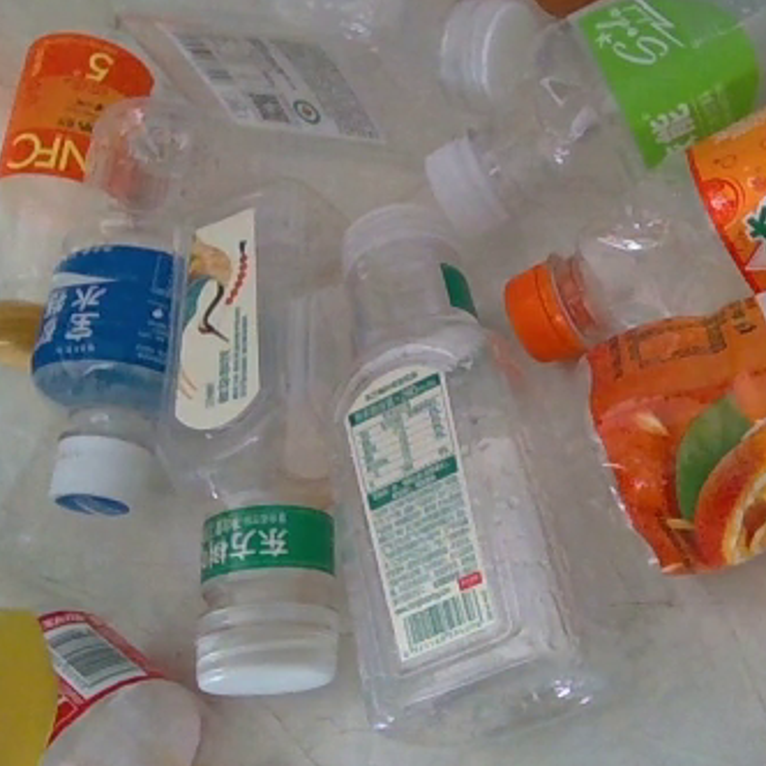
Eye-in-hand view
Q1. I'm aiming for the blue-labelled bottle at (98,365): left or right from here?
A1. Left.

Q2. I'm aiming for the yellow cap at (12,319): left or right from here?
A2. Left.

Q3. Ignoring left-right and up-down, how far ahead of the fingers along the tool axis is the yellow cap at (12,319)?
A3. About 10.2 in.

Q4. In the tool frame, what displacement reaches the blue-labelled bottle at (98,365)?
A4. Left 5.3 in / down 3.2 in / forward 7.9 in.

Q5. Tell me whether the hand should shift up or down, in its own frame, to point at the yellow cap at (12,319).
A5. Down.

